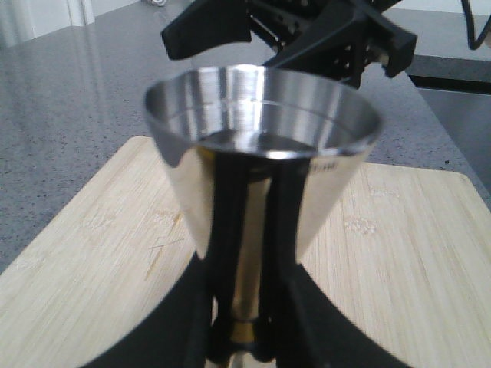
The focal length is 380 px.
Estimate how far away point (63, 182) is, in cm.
29.9
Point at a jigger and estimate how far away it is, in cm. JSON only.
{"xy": [261, 145], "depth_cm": 10.7}
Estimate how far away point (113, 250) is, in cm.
21.3
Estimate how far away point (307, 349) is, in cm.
6.4
